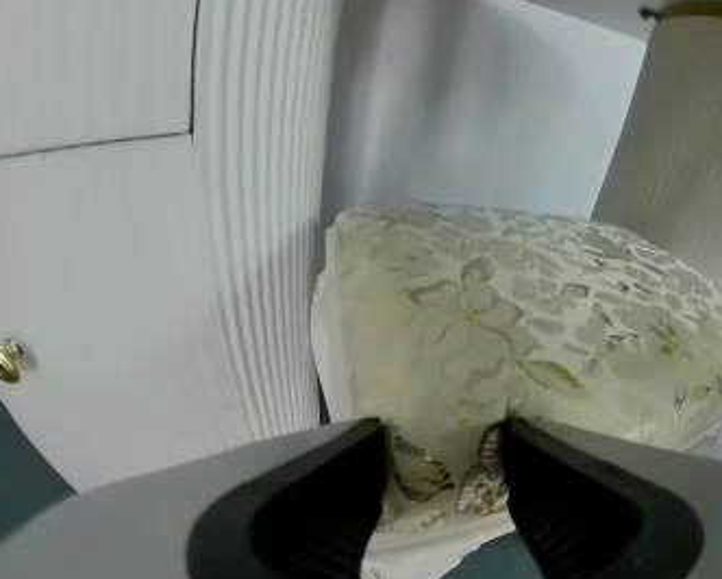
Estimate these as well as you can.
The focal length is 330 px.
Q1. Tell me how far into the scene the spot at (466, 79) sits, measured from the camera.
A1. It's roughly 21.2 inches from the lens.

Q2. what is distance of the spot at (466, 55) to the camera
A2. Around 20.1 inches.

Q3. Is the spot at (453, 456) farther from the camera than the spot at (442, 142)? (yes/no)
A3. no

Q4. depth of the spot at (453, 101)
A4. Around 22.1 inches.

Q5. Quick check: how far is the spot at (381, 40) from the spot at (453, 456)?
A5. Straight line: 24.5 inches.

